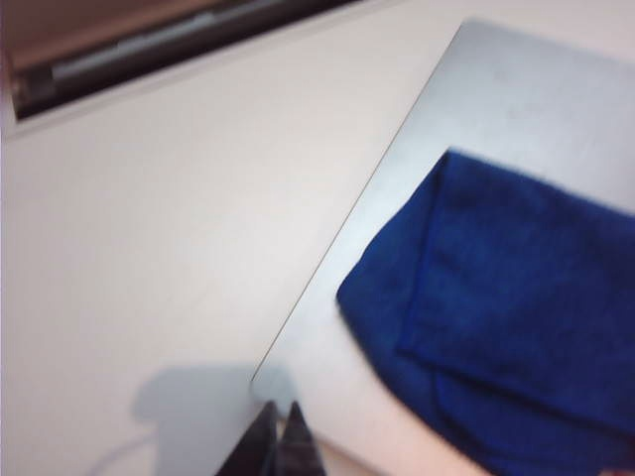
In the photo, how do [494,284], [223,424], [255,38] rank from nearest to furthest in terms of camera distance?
[494,284]
[223,424]
[255,38]

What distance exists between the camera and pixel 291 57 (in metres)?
0.39

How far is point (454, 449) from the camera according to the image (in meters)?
0.22

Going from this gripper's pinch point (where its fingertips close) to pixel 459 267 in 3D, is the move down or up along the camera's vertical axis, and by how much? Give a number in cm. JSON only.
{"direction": "up", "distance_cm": 2.3}

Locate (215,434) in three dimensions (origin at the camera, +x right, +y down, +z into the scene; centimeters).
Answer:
(-6.2, 11.0, 25.4)

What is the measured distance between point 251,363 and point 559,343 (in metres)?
0.17

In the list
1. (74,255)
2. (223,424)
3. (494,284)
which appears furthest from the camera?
(74,255)

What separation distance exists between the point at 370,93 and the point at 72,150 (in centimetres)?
24.1

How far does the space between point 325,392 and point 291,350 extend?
29 mm

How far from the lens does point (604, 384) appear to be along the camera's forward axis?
21.4cm

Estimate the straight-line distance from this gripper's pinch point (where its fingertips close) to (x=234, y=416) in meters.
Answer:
0.18

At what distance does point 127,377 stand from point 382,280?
165 millimetres

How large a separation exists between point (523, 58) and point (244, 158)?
0.22 meters

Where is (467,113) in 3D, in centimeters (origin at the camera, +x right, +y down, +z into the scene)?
(9.9, -8.8, 31.5)

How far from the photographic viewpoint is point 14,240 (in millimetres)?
326

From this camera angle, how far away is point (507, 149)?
29.8 centimetres

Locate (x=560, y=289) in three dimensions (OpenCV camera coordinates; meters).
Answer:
(0.123, 0.026, 0.237)

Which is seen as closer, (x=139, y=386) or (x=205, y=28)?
(x=139, y=386)

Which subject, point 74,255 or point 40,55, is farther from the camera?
point 40,55

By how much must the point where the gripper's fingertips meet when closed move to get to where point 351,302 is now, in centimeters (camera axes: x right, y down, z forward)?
(2.3, -0.4, 14.7)

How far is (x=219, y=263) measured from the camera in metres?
0.30

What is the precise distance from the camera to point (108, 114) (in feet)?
1.23

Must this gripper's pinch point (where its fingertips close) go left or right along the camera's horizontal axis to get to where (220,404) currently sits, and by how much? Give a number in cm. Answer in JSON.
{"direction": "left", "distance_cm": 5.1}

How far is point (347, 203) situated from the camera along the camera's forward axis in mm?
312

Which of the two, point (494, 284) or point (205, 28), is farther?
point (205, 28)

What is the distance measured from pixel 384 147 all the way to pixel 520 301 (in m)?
0.15

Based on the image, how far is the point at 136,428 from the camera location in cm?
25.9
